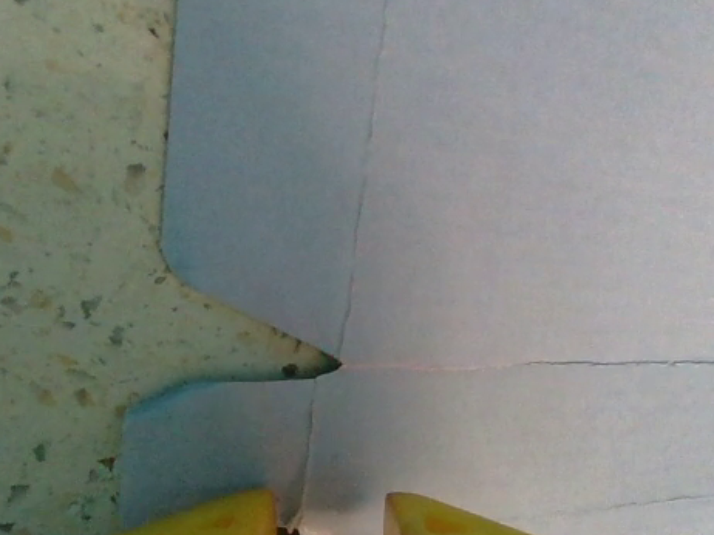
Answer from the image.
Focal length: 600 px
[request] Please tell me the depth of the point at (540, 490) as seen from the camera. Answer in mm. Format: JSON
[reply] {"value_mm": 123}
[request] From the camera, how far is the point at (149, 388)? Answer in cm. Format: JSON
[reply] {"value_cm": 8.3}
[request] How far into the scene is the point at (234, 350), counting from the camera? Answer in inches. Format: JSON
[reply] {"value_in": 3.5}
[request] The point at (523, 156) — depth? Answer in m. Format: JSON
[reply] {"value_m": 0.106}
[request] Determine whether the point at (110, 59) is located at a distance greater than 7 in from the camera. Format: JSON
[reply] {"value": false}
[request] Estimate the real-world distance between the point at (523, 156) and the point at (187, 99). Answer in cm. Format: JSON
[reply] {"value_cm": 5.8}
